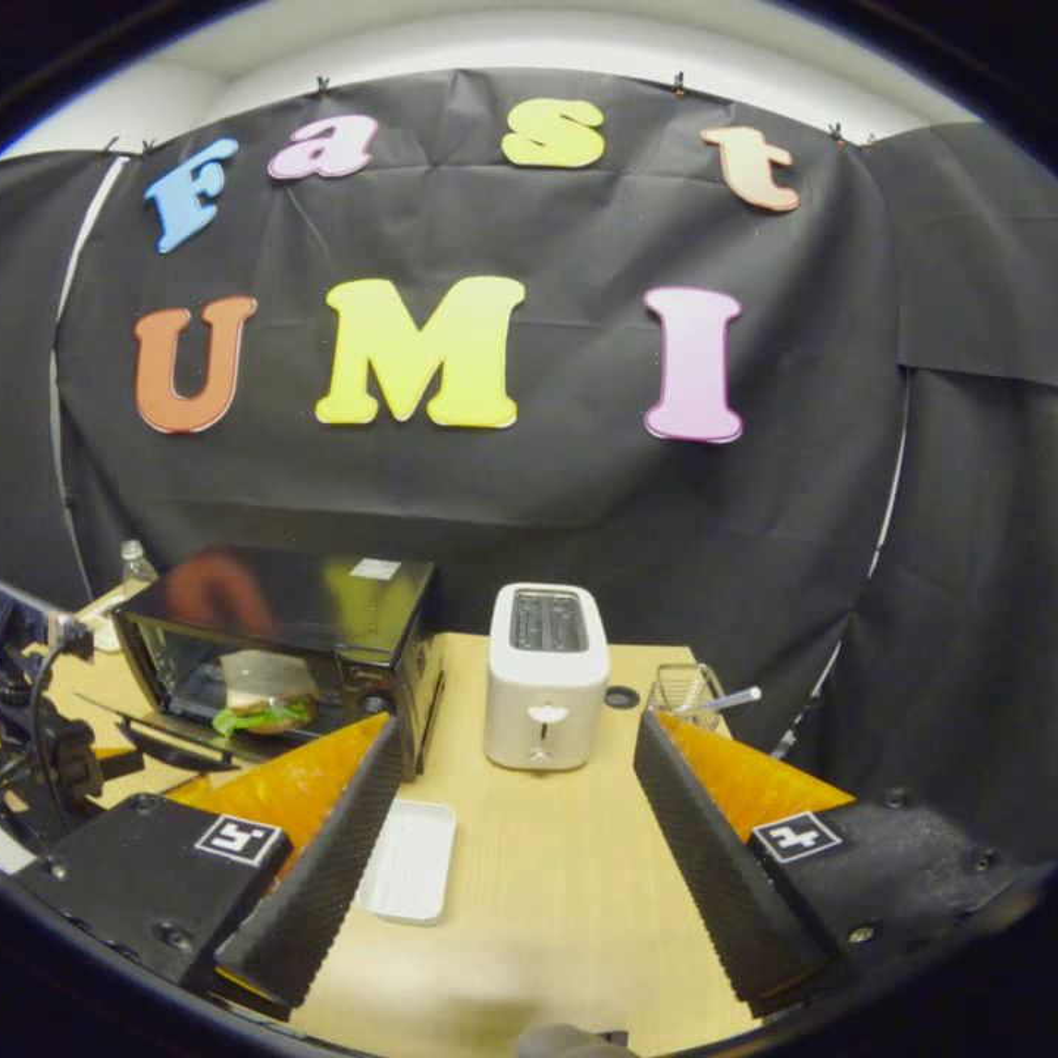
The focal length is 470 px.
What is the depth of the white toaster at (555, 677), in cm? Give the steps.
Physical size ~ 11.7 cm
Edge pixels: (487, 674), (606, 680)
Apparent size = sqrt((606 - 487)**2 + (680 - 674)**2) = 119 px
Distance = focal length * physical size / apparent size = 470 * 11.7 / 119 = 46.2 cm
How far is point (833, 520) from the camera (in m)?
0.741
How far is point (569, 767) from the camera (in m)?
0.478
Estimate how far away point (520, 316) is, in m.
0.702
